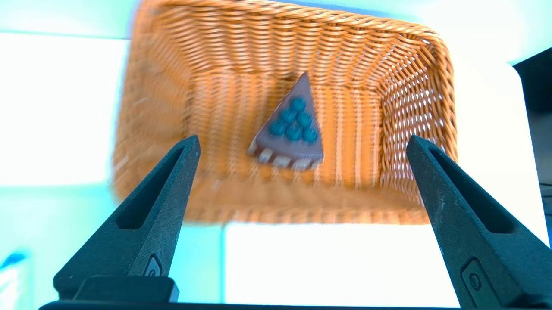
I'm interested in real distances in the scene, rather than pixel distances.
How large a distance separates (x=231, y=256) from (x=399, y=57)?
0.906ft

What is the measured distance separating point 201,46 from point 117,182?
160 mm

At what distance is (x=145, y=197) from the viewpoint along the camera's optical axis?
0.284 ft

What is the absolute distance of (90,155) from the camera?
29.4 cm

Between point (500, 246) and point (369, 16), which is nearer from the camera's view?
point (500, 246)

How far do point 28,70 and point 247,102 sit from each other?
24.0 centimetres

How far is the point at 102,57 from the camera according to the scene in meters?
0.316

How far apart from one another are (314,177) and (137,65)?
0.662 ft

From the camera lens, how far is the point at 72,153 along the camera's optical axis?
0.959 ft

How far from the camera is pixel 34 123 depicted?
0.293 meters

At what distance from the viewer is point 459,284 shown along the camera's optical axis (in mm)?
83

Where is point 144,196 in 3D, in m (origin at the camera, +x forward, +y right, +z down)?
(0.087, -0.042, 0.012)

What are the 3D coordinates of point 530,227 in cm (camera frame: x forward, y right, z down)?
(35.3, 32.1, 9.0)

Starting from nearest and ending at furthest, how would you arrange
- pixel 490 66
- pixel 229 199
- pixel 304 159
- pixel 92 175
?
pixel 229 199 → pixel 304 159 → pixel 92 175 → pixel 490 66

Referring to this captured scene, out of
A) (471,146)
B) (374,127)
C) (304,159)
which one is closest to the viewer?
(304,159)

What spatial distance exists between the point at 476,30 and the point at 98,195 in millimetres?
456

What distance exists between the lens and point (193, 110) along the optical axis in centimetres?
30.7

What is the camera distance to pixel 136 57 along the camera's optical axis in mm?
230

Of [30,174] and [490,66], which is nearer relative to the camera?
[30,174]

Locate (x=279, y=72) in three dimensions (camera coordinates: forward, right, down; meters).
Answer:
(0.321, 0.001, -0.097)

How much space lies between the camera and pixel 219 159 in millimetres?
303

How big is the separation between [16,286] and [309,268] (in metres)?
0.277

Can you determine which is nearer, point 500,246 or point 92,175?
point 500,246
